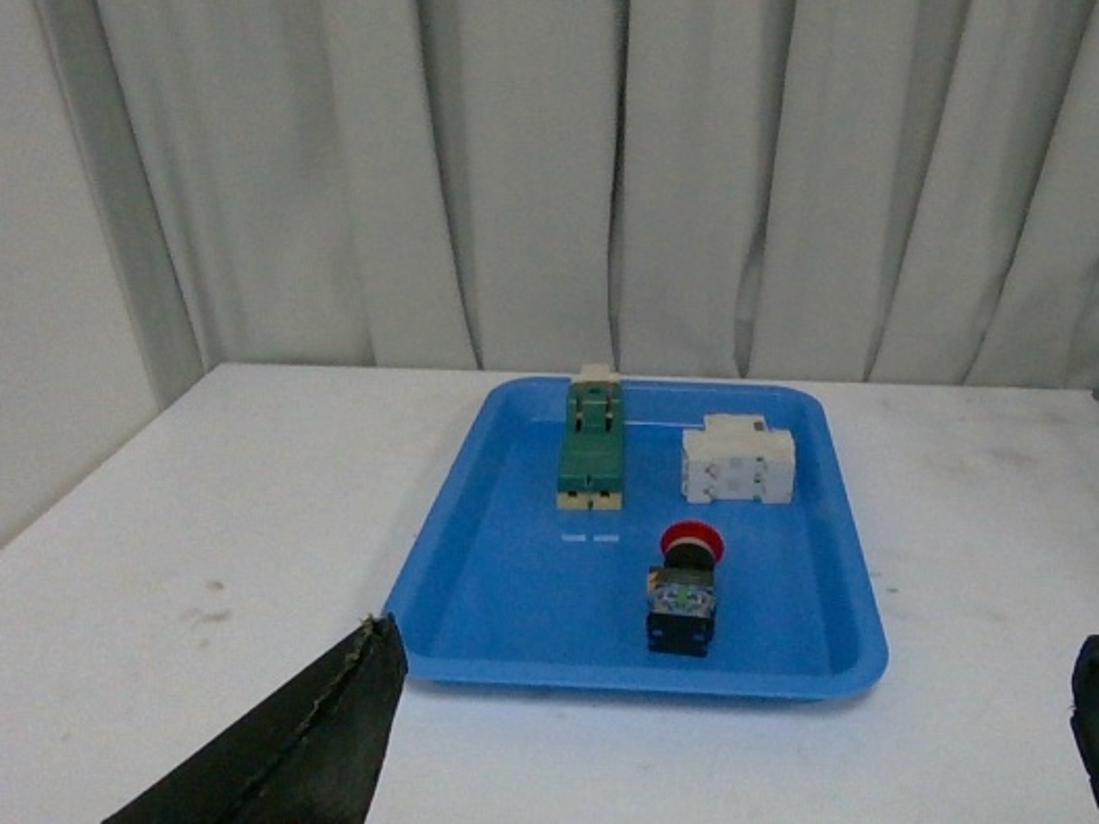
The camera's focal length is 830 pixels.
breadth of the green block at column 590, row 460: 1.7 in.
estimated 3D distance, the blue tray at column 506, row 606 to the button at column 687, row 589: 4.3 in.
